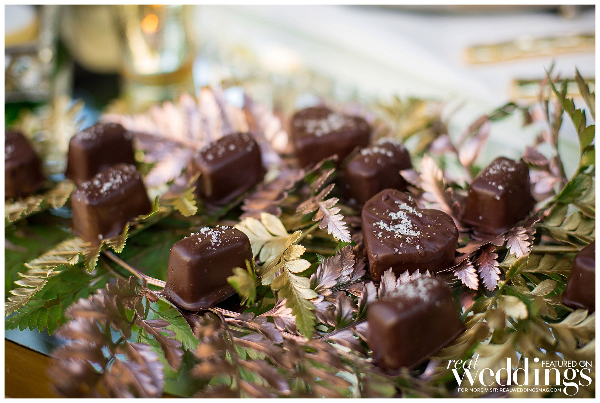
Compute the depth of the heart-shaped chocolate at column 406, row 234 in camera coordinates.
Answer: 211 mm
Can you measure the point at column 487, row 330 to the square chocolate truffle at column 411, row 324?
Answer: 22 mm
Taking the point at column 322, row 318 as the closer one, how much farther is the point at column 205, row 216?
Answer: 51 mm
